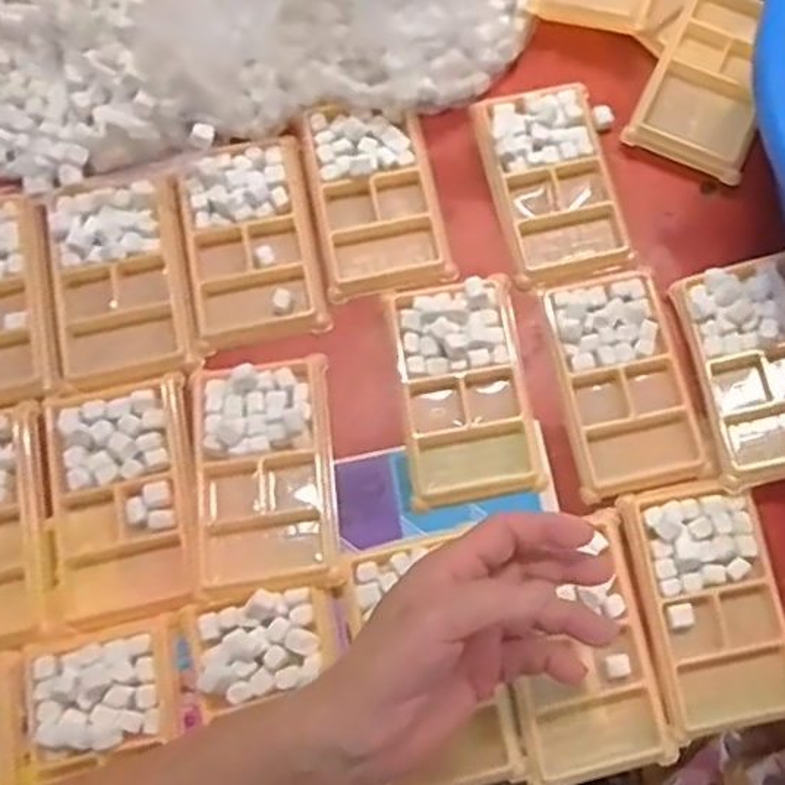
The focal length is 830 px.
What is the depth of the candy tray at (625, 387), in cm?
48.8
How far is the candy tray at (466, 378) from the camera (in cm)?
49.7
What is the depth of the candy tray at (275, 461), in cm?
47.6
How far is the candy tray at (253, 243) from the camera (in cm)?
52.3
